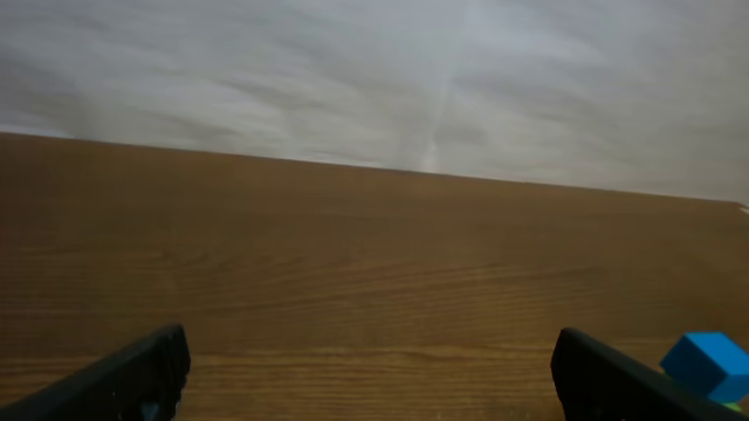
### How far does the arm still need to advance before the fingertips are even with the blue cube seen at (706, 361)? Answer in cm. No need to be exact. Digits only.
9

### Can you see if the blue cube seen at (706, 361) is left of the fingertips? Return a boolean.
false

